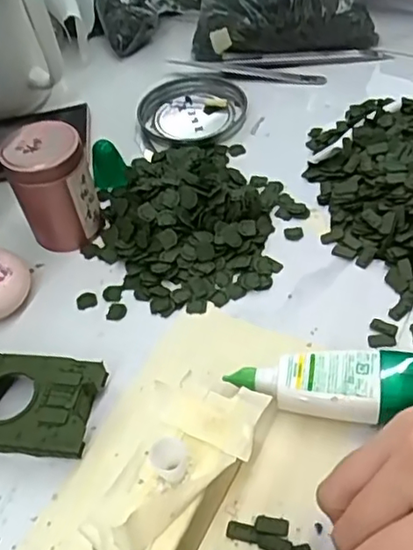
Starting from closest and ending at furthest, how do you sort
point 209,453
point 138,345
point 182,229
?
point 209,453
point 138,345
point 182,229

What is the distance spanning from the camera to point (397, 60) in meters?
0.489

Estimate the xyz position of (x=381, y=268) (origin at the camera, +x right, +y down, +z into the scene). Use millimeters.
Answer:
(100, -4, 344)

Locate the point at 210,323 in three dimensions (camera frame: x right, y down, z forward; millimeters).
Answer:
(3, 27, 334)

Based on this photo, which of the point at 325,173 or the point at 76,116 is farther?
the point at 76,116

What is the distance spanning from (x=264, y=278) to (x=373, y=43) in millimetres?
262

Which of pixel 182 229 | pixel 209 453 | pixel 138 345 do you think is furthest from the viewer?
pixel 182 229

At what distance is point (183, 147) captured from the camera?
430mm

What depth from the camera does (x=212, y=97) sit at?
47.4 centimetres

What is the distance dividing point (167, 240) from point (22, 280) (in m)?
0.086

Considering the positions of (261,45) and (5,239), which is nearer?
(5,239)

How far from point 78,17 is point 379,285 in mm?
326

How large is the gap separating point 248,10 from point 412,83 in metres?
0.139

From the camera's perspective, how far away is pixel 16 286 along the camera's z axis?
13.66 inches

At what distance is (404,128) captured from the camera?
1.314ft

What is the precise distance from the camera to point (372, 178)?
375mm

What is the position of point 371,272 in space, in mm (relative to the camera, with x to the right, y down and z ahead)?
(95, -1, 345)

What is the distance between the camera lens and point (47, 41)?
43.7 centimetres

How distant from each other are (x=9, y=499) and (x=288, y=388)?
138 millimetres

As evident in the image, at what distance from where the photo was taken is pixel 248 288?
34.5 cm

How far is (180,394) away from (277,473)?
0.057 metres

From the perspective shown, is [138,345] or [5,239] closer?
[138,345]

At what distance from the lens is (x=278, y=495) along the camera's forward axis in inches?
10.44
